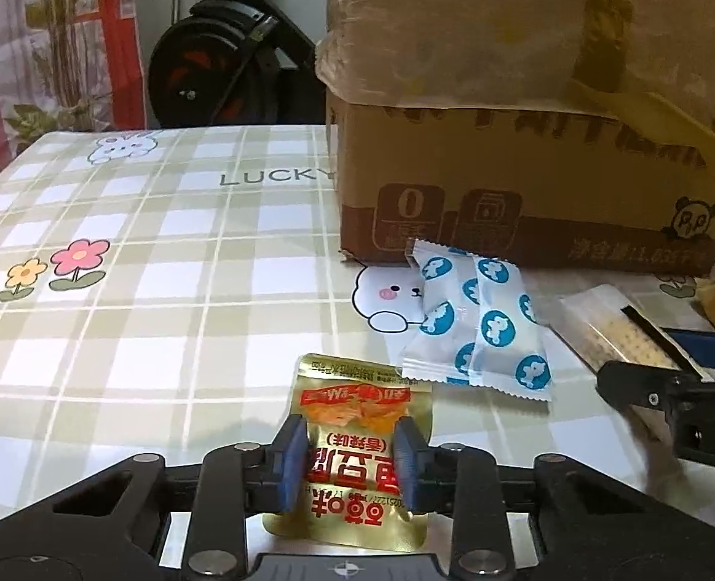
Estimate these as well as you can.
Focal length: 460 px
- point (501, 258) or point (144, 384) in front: Point (144, 384)
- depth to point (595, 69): 186 mm
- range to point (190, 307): 224 mm
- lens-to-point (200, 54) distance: 1089 mm
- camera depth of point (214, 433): 170 mm
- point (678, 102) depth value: 194 mm
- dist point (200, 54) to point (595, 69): 1185 mm
